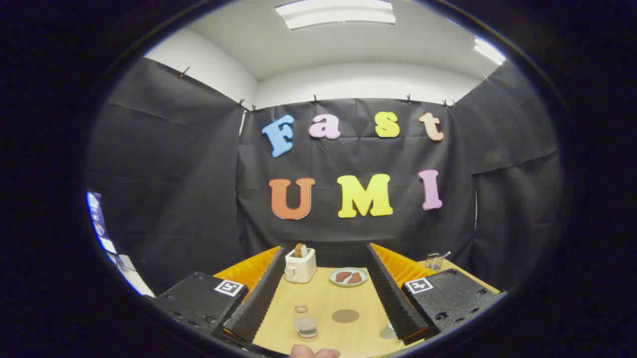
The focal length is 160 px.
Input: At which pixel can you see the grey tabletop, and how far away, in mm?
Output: Grey tabletop not found.
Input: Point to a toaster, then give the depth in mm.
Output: (300, 265), 620 millimeters
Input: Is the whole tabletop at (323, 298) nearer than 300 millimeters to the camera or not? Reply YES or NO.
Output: NO.
